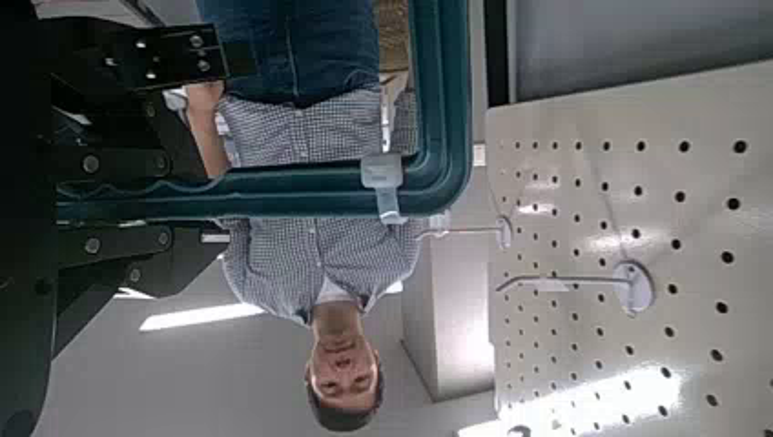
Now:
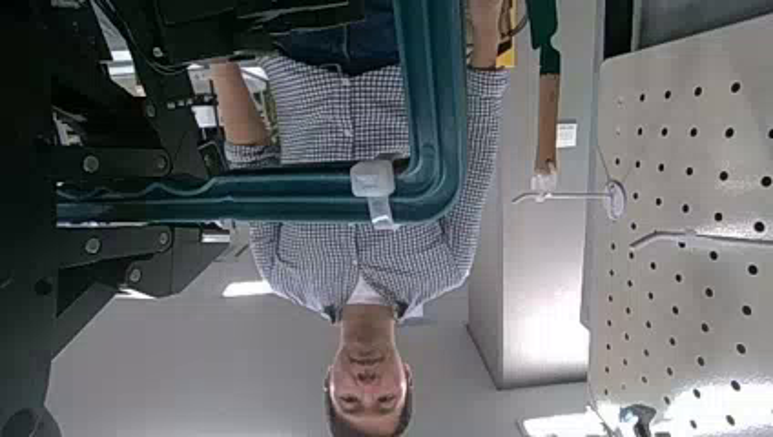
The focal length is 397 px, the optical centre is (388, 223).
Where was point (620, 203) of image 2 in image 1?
[508, 236]
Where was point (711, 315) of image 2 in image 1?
[578, 336]
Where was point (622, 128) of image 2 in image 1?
[505, 170]
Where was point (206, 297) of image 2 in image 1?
[121, 334]
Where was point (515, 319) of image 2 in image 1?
[446, 332]
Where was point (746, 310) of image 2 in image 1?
[599, 332]
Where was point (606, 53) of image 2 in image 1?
[490, 104]
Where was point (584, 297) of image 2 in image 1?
[490, 318]
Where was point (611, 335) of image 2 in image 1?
[510, 354]
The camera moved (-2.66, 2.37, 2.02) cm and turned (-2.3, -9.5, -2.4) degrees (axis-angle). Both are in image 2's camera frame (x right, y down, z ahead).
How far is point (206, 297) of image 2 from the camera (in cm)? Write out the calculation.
Match in image 1: (121, 334)
Lens distortion: small
With the camera's turn undone = (121, 334) rotated by (2.3, 9.5, 2.4) degrees = (206, 299)
Disparity in y = 299 - 297 = 2 px, too small to triangulate
Estimated depth ≈ 378.3 cm
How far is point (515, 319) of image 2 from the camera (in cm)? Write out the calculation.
Match in image 1: (446, 332)
Lens distortion: small
With the camera's turn undone = (446, 332) rotated by (2.3, 9.5, 2.4) degrees = (510, 323)
Disparity in x = 510 - 515 = -5 px, too small to triangulate
Estimated depth ≈ 232.3 cm
